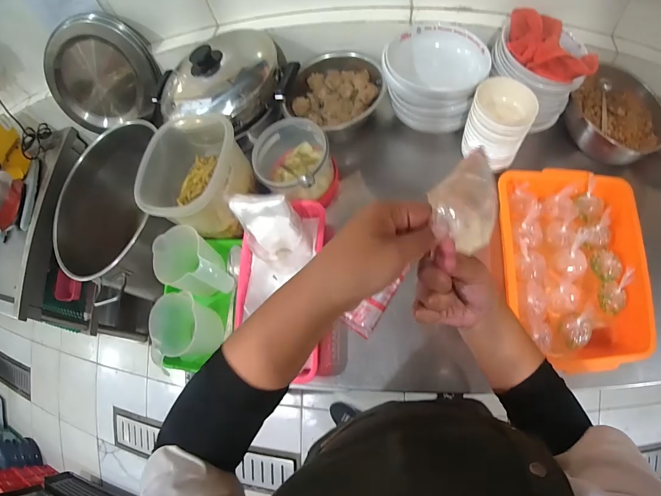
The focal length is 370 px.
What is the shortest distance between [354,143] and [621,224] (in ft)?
1.64

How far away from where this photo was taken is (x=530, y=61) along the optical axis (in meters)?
0.45

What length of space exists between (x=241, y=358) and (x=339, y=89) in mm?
577

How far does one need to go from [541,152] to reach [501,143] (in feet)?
0.69

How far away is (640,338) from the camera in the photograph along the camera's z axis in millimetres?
407

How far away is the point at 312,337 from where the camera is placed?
0.25 meters

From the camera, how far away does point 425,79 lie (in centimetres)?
58.5

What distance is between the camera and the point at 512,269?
1.525 feet

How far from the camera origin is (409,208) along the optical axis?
10.58 inches

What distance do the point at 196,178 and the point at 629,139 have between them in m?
0.80

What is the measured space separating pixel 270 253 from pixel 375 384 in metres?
0.27

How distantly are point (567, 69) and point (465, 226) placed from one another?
0.38m

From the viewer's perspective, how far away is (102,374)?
1768 mm

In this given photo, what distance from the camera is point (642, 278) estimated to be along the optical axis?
1.379 ft

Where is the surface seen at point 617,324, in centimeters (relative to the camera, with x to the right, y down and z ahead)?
(45.8, 12.3, 46.4)

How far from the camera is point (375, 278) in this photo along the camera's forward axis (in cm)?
24.4

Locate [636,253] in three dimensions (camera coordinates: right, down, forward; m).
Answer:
(0.468, 0.002, 0.436)

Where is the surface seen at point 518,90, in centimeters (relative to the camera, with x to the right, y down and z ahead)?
(26.2, -24.0, 46.5)
